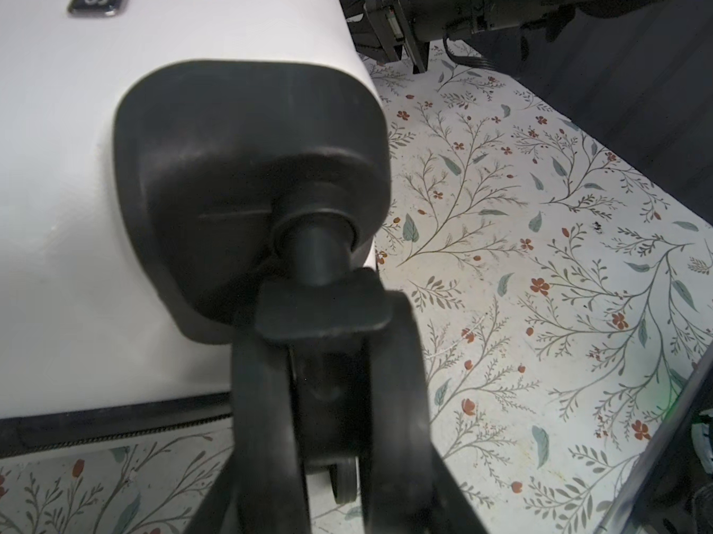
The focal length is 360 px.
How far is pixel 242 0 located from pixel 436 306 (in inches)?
10.95

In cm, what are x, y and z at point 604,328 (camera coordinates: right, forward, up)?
(23.3, 35.7, -5.3)

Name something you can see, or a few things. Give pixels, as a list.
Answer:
- black spinner wheel (268, 429)

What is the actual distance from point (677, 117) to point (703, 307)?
0.802 feet

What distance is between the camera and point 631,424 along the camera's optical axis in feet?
1.04

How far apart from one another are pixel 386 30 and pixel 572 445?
0.34 m

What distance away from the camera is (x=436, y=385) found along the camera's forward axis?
30.0 cm

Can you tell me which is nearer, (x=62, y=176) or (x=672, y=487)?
(x=62, y=176)

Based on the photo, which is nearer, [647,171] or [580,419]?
[580,419]

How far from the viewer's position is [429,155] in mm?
429

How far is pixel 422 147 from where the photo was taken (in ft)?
1.42

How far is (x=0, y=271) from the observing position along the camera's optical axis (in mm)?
75

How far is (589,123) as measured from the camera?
55.9 cm

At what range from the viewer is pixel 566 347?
33.9 cm

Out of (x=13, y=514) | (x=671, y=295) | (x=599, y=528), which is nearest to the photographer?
(x=13, y=514)

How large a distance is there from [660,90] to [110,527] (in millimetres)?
706

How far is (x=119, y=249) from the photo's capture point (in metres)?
0.08

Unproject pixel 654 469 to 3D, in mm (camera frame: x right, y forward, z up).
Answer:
(232, 303, -147)
